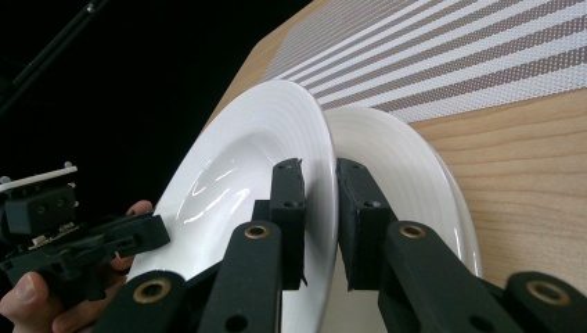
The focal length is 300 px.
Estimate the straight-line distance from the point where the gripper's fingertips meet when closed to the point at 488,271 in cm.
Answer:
8.1

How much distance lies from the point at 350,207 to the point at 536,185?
10.0 centimetres

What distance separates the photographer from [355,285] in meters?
0.08

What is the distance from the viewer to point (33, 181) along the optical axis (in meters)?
0.24

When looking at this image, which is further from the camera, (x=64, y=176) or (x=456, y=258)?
(x=64, y=176)

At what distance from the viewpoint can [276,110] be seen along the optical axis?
164mm

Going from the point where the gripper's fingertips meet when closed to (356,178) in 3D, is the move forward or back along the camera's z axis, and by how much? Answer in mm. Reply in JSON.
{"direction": "back", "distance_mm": 25}

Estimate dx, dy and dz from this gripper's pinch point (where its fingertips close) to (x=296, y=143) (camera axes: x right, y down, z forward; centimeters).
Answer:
(-0.7, -1.7, 2.2)

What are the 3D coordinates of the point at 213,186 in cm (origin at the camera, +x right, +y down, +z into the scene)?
(-5.8, 1.5, 22.1)

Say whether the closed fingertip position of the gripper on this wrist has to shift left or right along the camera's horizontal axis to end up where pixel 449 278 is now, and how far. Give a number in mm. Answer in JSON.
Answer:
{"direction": "right", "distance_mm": 20}

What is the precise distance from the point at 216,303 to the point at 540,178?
14.1 centimetres

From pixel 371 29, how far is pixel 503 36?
15.5 cm

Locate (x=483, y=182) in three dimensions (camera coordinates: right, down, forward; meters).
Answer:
(0.091, 0.008, 0.143)

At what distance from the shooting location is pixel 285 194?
0.267 feet

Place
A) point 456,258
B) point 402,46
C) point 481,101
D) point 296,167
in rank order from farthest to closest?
point 402,46 → point 481,101 → point 296,167 → point 456,258

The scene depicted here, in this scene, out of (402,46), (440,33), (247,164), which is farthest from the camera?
(402,46)

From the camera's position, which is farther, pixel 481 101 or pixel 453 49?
pixel 453 49

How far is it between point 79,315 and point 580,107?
0.33 m

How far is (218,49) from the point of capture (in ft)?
4.33

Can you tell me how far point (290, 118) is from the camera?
149 mm

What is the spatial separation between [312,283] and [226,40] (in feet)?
4.64

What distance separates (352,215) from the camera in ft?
0.25

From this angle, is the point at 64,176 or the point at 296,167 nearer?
the point at 296,167

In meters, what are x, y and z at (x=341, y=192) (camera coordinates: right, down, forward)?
(0.014, 0.008, 0.088)

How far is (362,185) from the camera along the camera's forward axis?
8.4 cm

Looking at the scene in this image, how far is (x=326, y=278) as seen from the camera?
0.08 metres

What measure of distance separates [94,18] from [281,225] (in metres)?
1.31
